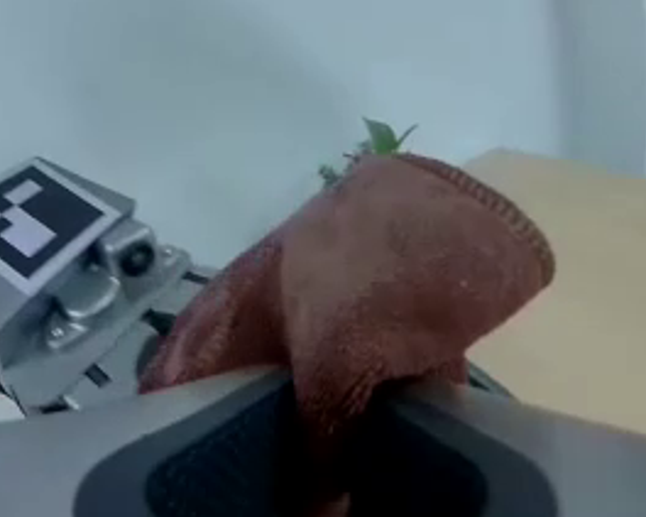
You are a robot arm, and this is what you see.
[request] In the actual world, point x=267, y=187 is how far from point x=201, y=37?
A) 305 mm
B) 198 mm
[reply] A
[request] What is the direct line distance between point x=500, y=42 and point x=500, y=3?
A) 54 mm
B) 113 mm
C) 238 mm
[reply] B
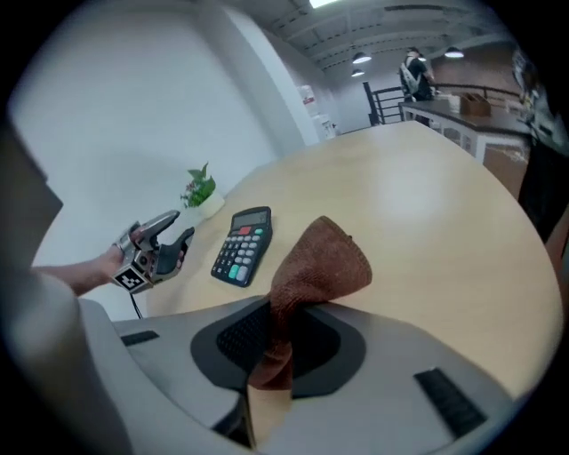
[request] In the actual world, point x=396, y=172 is how far from point x=302, y=197?
A) 214 mm
B) 310 mm
[reply] A
[request] What is the direct line distance between point x=318, y=186 and point x=258, y=176?
A) 486 mm
B) 85 mm
C) 152 mm
D) 272 mm
[reply] A
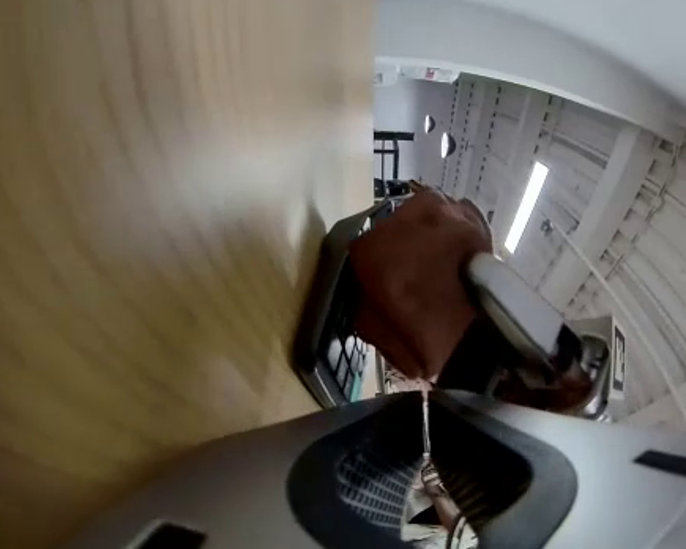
[request] In the actual world, point x=609, y=117 is how far from point x=633, y=210?
A) 1076 mm
B) 6344 mm
C) 1943 mm
D) 3511 mm
[reply] A
[request] What is the direct line distance between point x=601, y=169 and point x=529, y=373?
A) 1228 mm
B) 1927 mm
C) 4743 mm
D) 3023 mm
[reply] D
